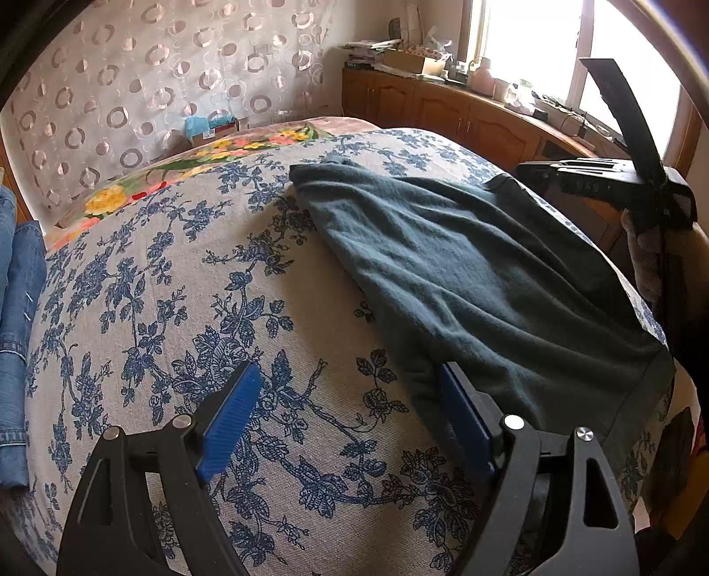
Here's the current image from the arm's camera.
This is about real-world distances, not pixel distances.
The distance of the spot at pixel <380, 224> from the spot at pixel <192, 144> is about 64.8 inches.
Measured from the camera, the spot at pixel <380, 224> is 6.3 inches away.
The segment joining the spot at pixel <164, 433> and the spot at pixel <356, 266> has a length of 4.4 inches.
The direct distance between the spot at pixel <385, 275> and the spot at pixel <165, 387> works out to 5.0 inches.
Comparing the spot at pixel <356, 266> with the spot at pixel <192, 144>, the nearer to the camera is the spot at pixel <356, 266>.
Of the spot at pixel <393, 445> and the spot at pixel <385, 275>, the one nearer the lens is the spot at pixel <393, 445>.
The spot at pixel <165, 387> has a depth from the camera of 4.4 inches.
